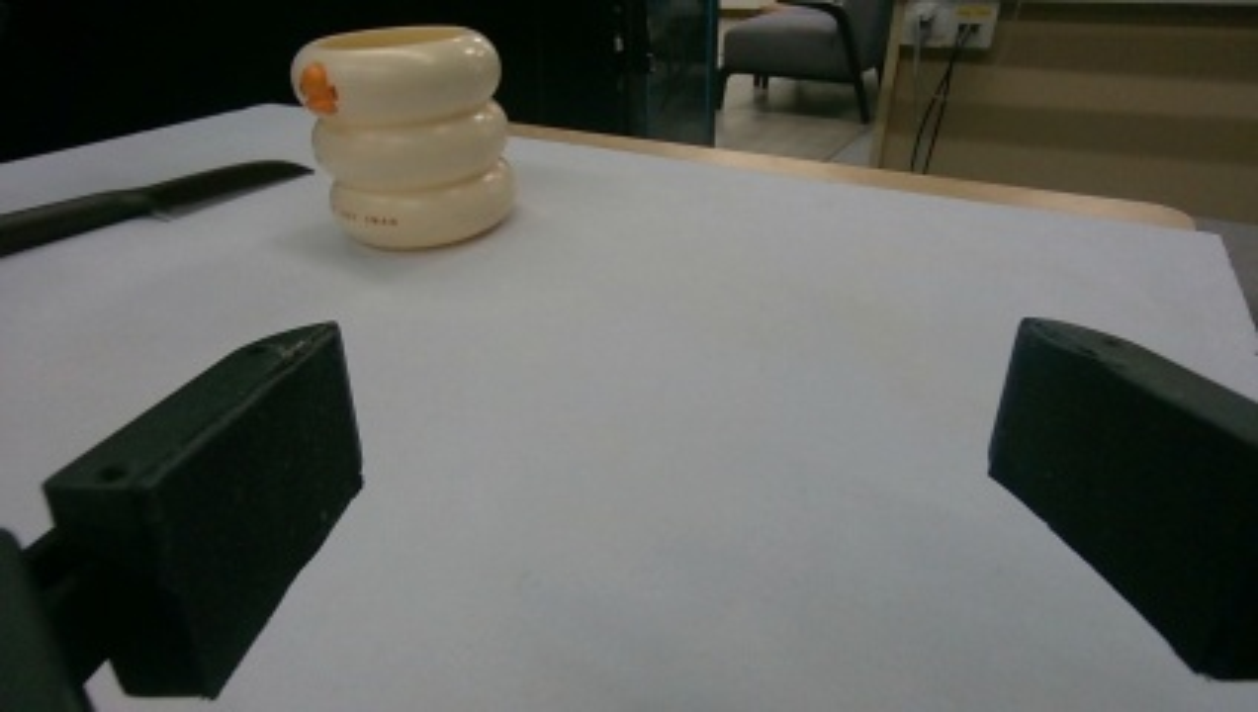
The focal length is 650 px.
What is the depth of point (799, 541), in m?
0.17
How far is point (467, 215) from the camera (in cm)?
34.3
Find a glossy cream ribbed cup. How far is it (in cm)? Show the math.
Pixel: (404, 140)
Endpoints: (311, 149), (506, 126)
Size in the image = √((506 - 311)² + (149 - 126)²) = 196 px
Real size ≈ 9.9 cm
Depth = focal length × real size / size in the image = 650 × 9.9 / 196 = 32.8 cm
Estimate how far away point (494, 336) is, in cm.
27.1
